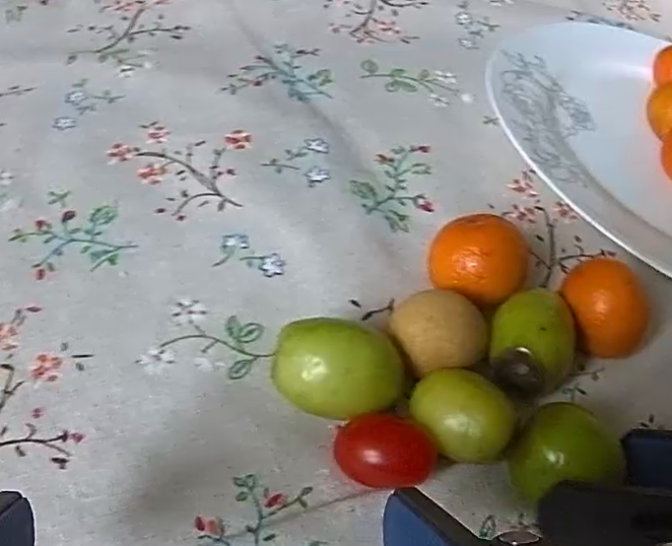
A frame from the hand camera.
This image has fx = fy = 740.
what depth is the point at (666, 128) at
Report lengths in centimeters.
31.6 centimeters.
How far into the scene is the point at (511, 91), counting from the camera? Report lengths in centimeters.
31.3 centimeters.
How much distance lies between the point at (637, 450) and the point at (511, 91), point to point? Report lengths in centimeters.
17.8 centimeters.
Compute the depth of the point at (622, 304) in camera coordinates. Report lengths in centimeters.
21.9 centimeters.
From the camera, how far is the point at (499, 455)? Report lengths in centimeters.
19.7 centimeters.
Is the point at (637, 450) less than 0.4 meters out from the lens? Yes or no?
Yes.
